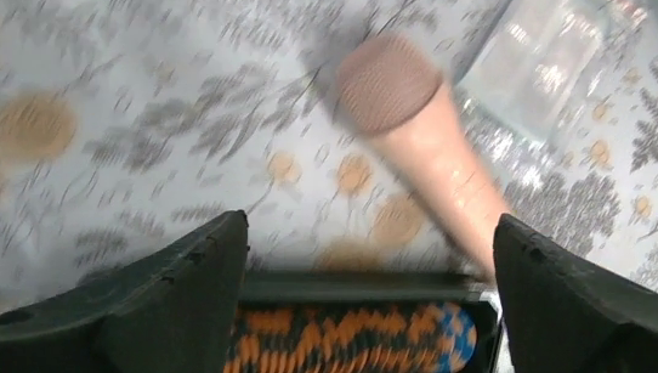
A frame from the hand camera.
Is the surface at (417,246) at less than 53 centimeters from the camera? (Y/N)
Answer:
Y
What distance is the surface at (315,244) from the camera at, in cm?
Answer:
27.4 centimeters
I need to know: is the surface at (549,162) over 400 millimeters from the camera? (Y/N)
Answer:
N
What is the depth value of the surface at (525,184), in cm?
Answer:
30.5 centimeters
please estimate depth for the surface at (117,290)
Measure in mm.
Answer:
92 millimeters
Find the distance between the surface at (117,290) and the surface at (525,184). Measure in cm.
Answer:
26.3 centimeters
